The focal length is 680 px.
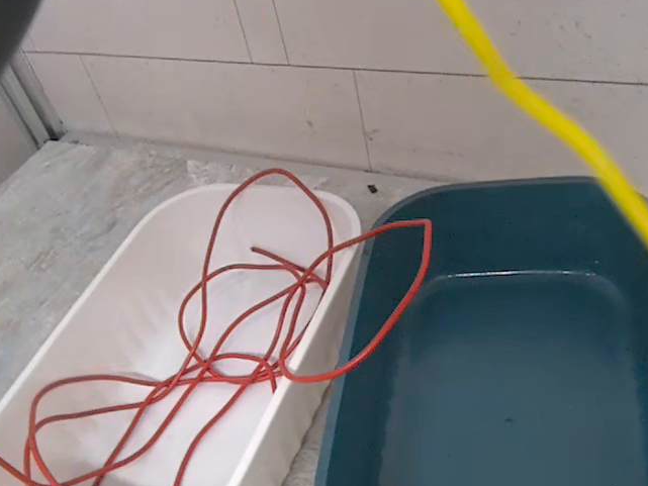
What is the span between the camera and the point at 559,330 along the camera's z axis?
404mm

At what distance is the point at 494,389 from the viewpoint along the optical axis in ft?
1.259

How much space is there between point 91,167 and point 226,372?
1.075 ft

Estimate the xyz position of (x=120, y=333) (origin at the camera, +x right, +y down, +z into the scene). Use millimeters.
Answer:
(-135, 60, 451)

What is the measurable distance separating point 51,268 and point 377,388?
0.334 meters

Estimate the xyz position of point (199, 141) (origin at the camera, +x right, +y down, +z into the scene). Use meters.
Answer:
(-0.124, -0.087, 0.699)

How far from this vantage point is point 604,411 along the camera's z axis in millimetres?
357

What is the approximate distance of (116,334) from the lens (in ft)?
1.475

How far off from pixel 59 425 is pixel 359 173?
0.995 feet

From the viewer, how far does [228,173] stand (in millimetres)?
621

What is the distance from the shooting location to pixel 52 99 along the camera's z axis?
77.7 centimetres

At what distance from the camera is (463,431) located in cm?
36.9

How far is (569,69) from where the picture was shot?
47.0 cm

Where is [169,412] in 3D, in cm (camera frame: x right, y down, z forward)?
(-9.8, 10.3, 42.3)

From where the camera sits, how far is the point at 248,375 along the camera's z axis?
16.80 inches

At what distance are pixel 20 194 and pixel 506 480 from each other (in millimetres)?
541
